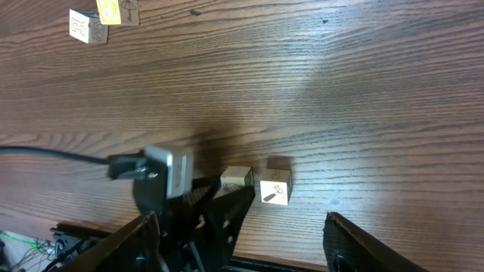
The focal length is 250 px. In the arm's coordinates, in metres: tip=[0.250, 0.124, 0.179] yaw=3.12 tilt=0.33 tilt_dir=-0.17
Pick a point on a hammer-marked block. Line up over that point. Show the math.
Hammer-marked block: pixel (276, 181)
Spot straight below the gripper: (298, 106)
Offset right in the picture ≈ -0.013 m
Offset up in the picture ≈ -0.079 m
Picture right, in the arm's axes = (cos(yaw), sin(yaw)) = (cos(3.12), sin(3.12)) = (-1.000, 0.022)
Picture up, in the arm's axes = (-sin(yaw), cos(yaw)) = (-0.022, -1.000)
Move = offset right × picture right + offset up × picture up = -0.013 × (-1.000, 0.022) + (-0.079) × (-0.022, -1.000) = (0.015, 0.079) m
Target = tip + move = (0.250, 0.124) + (0.015, 0.079) = (0.265, 0.203) m
Length of the move = √(0.015² + 0.079²) = 0.080 m
Lined up before moving (within 0.02 m)? 0.080 ≥ 0.02, so no
